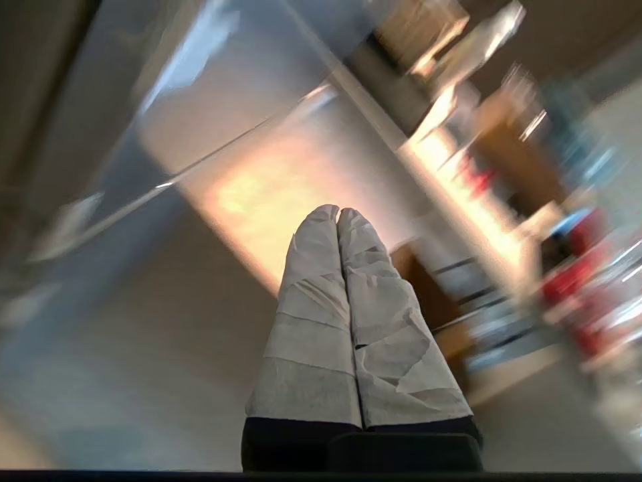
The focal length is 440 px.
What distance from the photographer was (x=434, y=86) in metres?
1.159

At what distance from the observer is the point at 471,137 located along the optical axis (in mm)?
1136

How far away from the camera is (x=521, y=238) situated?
1.062m

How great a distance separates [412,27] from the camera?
3.310 ft

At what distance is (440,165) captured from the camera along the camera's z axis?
948mm

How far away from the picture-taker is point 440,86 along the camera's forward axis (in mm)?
1149

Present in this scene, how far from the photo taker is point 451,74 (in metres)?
1.133

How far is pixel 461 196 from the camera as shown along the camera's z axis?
0.944 metres

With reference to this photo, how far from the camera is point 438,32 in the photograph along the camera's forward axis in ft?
3.272
